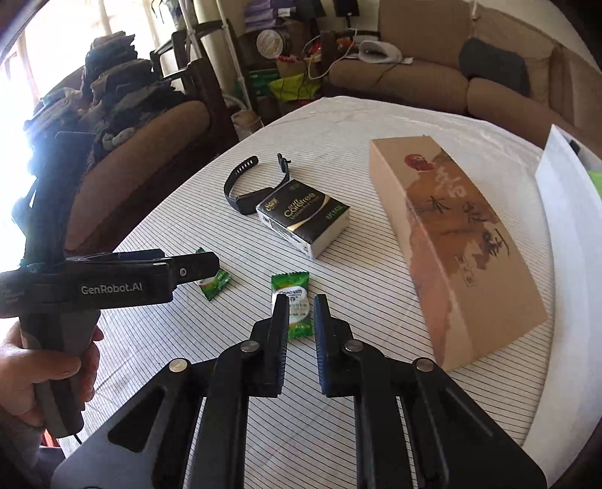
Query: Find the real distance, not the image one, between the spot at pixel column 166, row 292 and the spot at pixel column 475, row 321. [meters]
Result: ~0.170 meters
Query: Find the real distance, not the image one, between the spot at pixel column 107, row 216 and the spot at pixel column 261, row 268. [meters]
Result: ~0.692 meters
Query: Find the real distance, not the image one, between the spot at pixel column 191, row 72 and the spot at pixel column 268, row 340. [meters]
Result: ~0.929 meters
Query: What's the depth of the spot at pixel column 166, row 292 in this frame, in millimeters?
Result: ~108 millimeters
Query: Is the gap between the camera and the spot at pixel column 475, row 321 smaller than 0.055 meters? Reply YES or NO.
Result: NO
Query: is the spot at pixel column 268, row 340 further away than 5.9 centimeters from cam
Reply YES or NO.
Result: YES
